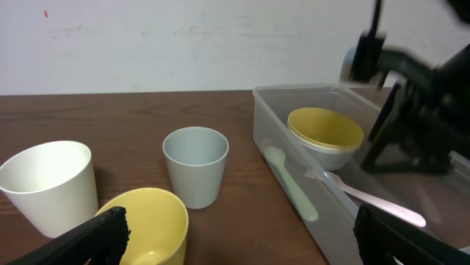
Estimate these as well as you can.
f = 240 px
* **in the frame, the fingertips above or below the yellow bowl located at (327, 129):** below
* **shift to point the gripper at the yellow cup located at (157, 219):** 7.7 cm to the left, 10.7 cm down
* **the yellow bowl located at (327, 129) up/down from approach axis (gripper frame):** 10.5 cm down
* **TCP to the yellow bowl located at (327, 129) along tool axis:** 30.6 cm
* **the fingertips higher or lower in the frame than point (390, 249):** higher
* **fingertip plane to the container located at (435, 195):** 16.0 cm
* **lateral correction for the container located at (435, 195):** right
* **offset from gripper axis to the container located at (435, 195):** 24.8 cm to the right, 12.7 cm down
